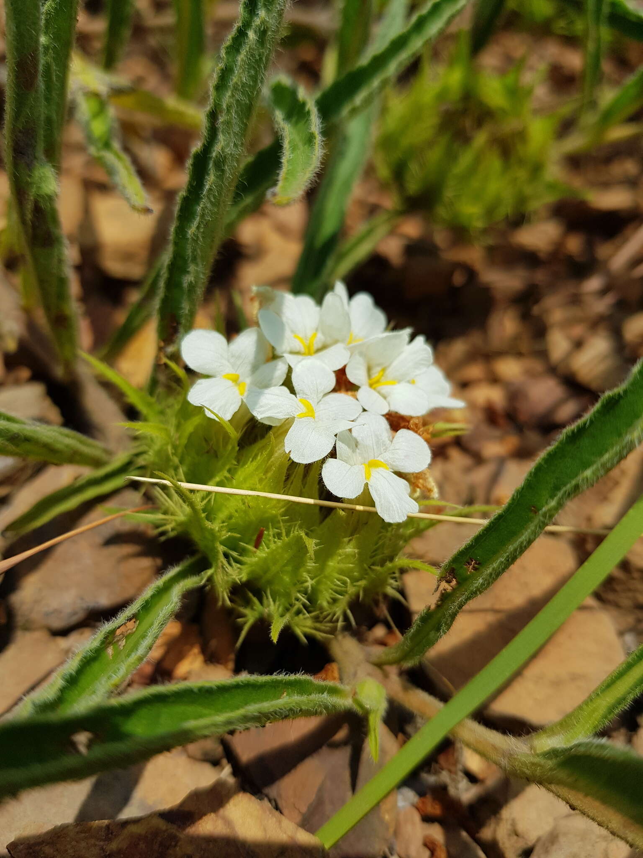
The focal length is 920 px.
If I'm looking through this camera, how far away is the white flower at <399, 376>? Reply in plain English.
=> Close to 175 mm.
Looking at this photo, what's the depth of the point at <596, 314>? Reply in plain English.
=> About 252 mm.
Answer this for the image: the flat rock at <510, 616> closer to the camera than the white flower petal at <272, 403>? Answer yes or no.
=> No.
Estimate the camera's range to the flower cluster at <327, 388>. Reply in plain English.
=> Maybe 162 mm.
